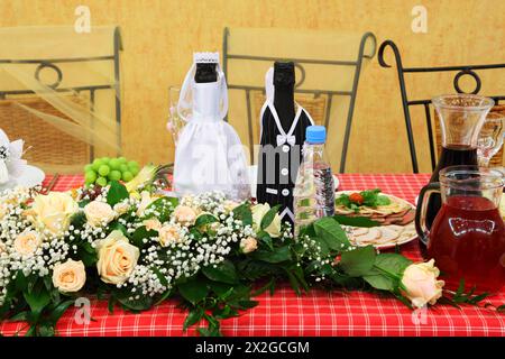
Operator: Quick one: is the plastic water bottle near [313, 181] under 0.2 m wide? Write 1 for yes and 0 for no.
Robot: 1
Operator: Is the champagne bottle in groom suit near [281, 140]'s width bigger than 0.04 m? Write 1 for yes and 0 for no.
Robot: 1
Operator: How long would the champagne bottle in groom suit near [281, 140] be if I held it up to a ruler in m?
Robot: About 0.30 m.
